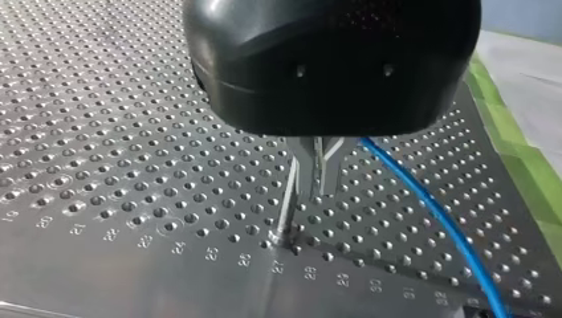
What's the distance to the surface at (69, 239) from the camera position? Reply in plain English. The scene depth at the surface at (69, 239) is 23.2 centimeters.
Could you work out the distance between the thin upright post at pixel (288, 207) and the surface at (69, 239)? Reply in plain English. The straight-line distance between the thin upright post at pixel (288, 207) and the surface at (69, 239) is 12.7 centimeters.
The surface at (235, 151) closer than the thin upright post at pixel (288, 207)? No
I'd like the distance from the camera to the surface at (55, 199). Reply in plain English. As far as I can tell, the surface at (55, 199) is 25.4 centimeters from the camera.
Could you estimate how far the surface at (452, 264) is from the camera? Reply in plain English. Looking through the camera, the surface at (452, 264) is about 26.6 centimeters away.
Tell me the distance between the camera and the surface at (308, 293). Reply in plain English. Measured from the camera, the surface at (308, 293) is 23.0 centimeters away.
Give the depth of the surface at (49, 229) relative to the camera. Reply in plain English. In camera coordinates, the surface at (49, 229) has a depth of 23.5 centimeters.
